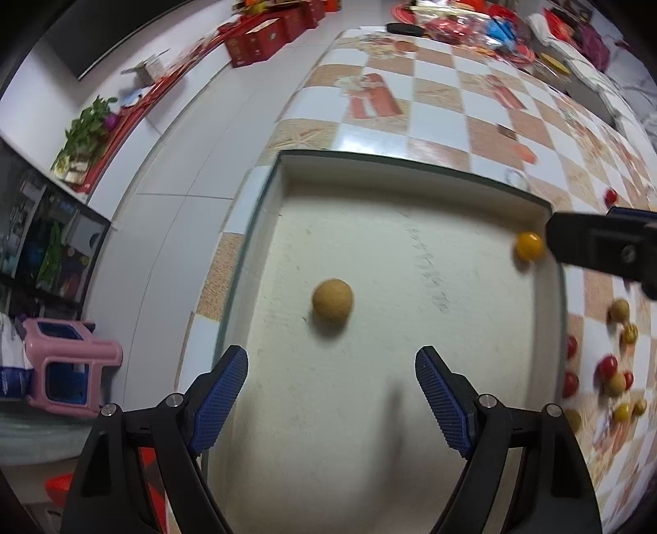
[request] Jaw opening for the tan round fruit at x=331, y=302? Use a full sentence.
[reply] A grasp on the tan round fruit at x=331, y=302 requires a jaw opening of about 0.9 inches.
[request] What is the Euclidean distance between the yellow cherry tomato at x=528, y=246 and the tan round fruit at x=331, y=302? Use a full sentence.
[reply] The direct distance between the yellow cherry tomato at x=528, y=246 and the tan round fruit at x=331, y=302 works out to 5.8 inches.
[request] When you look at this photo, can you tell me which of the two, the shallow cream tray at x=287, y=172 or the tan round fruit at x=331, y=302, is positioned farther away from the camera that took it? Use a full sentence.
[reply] Out of the shallow cream tray at x=287, y=172 and the tan round fruit at x=331, y=302, the one further from the camera is the shallow cream tray.
